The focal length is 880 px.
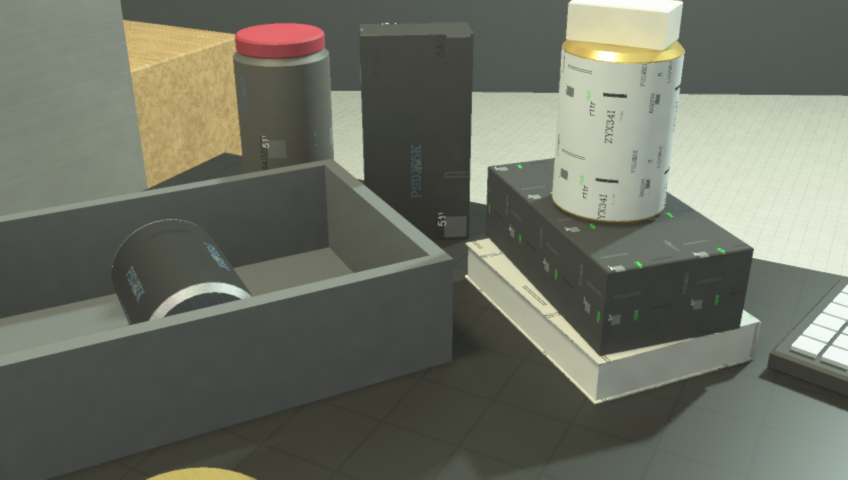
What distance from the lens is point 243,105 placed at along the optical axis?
0.79m

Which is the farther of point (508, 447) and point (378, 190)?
point (378, 190)

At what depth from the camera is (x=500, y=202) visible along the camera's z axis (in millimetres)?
644

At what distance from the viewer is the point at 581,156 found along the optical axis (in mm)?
548

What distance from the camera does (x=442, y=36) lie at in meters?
0.67

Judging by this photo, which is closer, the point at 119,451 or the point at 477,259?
the point at 119,451

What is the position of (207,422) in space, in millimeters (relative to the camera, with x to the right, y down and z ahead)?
(-125, 105, 509)

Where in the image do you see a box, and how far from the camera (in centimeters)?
[419,122], 69.7 centimeters

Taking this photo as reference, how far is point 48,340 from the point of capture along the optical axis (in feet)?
1.96

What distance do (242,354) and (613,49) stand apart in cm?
28.1

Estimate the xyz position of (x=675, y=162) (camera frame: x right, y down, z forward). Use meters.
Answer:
(0.799, -0.246, 2.805)

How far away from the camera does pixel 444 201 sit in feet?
2.39

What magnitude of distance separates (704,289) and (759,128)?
2800 millimetres

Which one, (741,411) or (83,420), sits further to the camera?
(741,411)

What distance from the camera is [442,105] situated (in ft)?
2.27

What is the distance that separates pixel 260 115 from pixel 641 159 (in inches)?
14.80

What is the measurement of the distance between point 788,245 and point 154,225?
2.01 metres

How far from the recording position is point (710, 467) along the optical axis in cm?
48.3
